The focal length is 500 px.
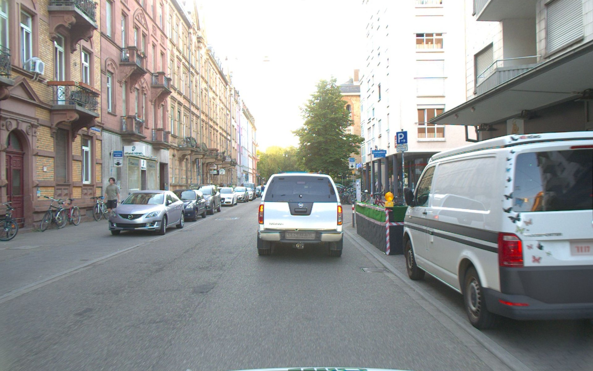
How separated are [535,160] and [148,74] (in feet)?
100.0

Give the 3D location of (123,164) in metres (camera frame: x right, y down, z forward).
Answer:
(-8.74, -0.84, 24.55)

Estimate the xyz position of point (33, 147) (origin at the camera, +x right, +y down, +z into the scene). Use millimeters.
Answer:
(-9458, -1197, 17620)

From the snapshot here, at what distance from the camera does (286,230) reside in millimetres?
9919

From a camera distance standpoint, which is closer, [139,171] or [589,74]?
[589,74]

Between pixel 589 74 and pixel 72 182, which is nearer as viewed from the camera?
pixel 589 74

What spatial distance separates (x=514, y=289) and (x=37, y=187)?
684 inches

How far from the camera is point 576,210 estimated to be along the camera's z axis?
4670mm

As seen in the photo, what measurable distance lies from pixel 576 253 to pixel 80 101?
61.4 feet

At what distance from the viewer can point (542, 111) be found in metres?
14.4

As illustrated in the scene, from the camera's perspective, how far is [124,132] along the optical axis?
28061mm

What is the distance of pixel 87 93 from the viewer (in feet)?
65.9

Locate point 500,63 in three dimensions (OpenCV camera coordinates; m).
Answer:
(6.48, -3.68, 16.24)

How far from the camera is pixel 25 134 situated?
679 inches

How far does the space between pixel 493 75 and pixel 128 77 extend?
19.6 metres

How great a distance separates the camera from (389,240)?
11341 mm

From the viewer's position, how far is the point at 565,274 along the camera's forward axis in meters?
4.62

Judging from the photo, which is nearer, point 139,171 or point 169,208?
point 169,208

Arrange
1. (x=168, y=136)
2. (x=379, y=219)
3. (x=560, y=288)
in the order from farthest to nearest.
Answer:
(x=168, y=136) → (x=379, y=219) → (x=560, y=288)

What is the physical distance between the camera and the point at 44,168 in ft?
60.2

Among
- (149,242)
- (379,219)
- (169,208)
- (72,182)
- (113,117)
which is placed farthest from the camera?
(113,117)

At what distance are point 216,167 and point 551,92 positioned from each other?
1822 inches

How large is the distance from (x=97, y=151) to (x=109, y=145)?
1603 millimetres
